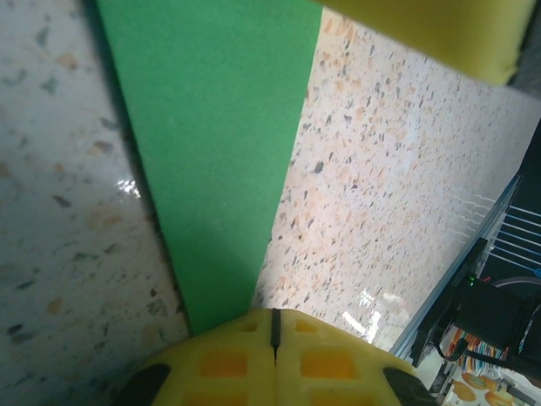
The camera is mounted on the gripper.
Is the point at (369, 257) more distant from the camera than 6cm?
Yes.
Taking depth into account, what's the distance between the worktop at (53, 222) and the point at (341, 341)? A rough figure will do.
6cm.
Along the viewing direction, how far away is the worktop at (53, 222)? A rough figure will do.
4cm.
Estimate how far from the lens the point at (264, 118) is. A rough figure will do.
7cm.
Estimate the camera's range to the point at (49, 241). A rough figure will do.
5cm.
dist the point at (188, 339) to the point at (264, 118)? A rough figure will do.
5cm.
